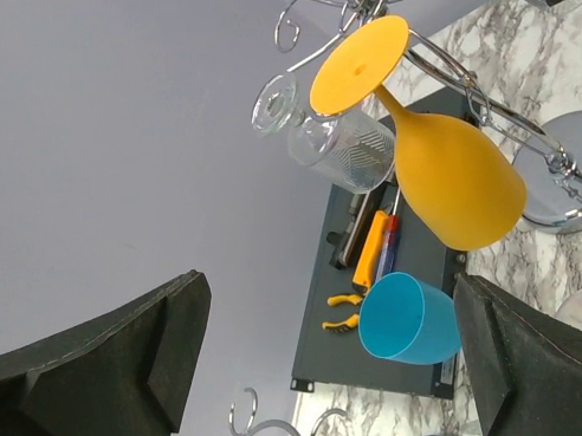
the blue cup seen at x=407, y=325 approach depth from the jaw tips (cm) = 15
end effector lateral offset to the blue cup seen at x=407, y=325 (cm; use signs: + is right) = +7
